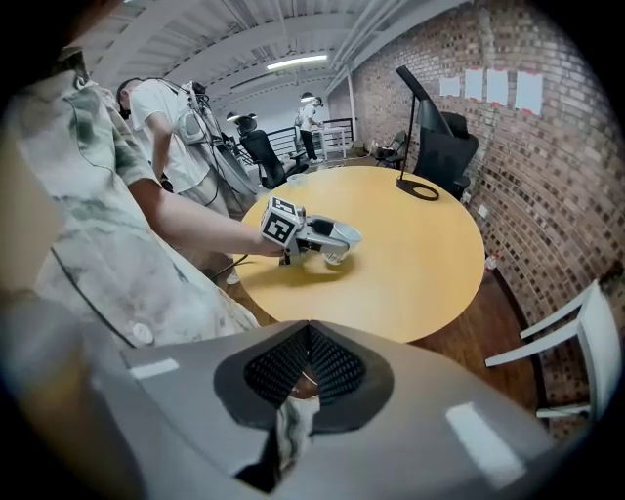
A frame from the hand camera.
- So how far away from us is the spot at pixel x=245, y=356 in this picture? Use a full sentence.
- The camera sees the spot at pixel x=245, y=356 at a depth of 5.8 centimeters.
- So how far away from us is the cup at x=336, y=256 in this picture? Use a full sentence.
- The camera sees the cup at x=336, y=256 at a depth of 34.0 centimeters.
- So how far away from us is the spot at pixel x=305, y=213 in this picture? Use a full sentence.
- The camera sees the spot at pixel x=305, y=213 at a depth of 32.8 centimeters.
- So how far away from us is the spot at pixel x=259, y=155 in this picture? Use a full sentence.
- The camera sees the spot at pixel x=259, y=155 at a depth of 129.0 centimeters.
- So how far away from us is the spot at pixel x=286, y=326 in this picture? Use a full sentence.
- The camera sees the spot at pixel x=286, y=326 at a depth of 9.8 centimeters.
- So how far away from us is the spot at pixel x=331, y=148 in this picture? Use a full sentence.
- The camera sees the spot at pixel x=331, y=148 at a depth of 338.7 centimeters.
